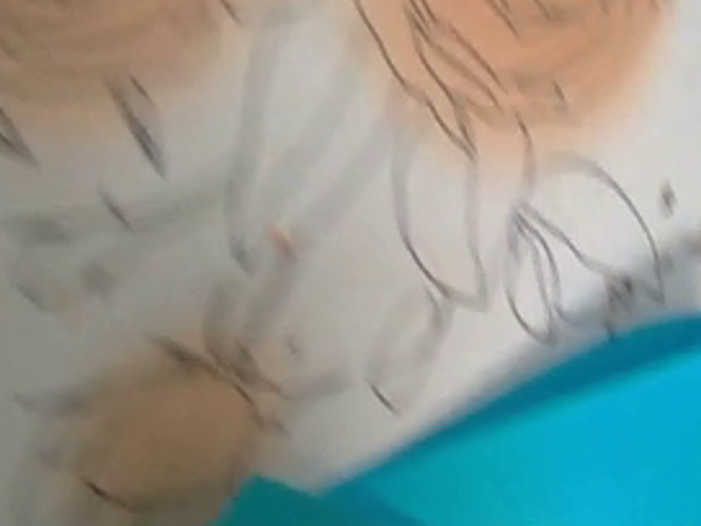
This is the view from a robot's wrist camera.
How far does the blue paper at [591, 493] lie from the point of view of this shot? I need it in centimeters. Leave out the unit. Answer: 10.1
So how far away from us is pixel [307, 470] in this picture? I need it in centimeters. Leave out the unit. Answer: 8.1
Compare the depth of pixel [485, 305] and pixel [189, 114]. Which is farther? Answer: pixel [485, 305]
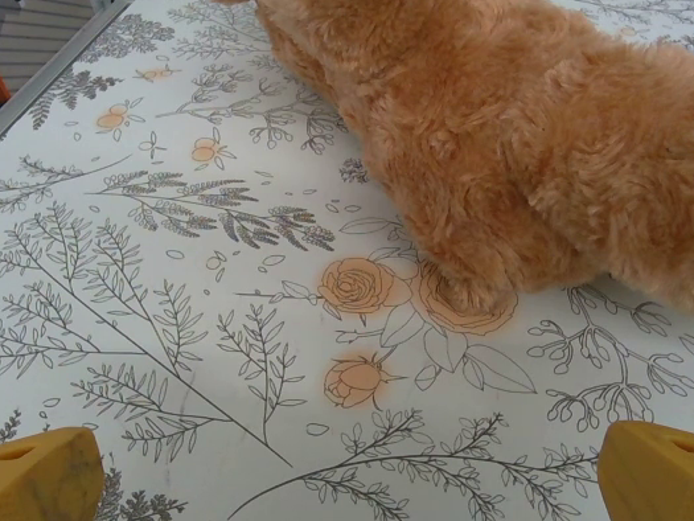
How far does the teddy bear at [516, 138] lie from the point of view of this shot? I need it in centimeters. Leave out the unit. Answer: 13.7
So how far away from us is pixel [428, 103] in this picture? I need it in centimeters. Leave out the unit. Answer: 15.6
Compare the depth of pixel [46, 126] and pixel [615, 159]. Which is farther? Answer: pixel [46, 126]
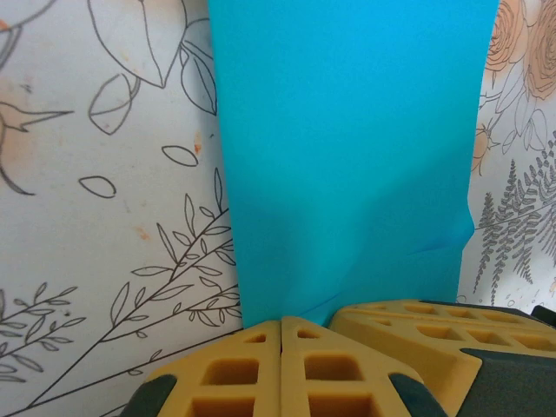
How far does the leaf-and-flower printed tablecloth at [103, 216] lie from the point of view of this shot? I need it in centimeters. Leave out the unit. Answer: 6.2
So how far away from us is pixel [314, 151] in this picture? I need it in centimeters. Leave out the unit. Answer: 8.3
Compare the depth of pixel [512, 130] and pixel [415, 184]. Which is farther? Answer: pixel [512, 130]
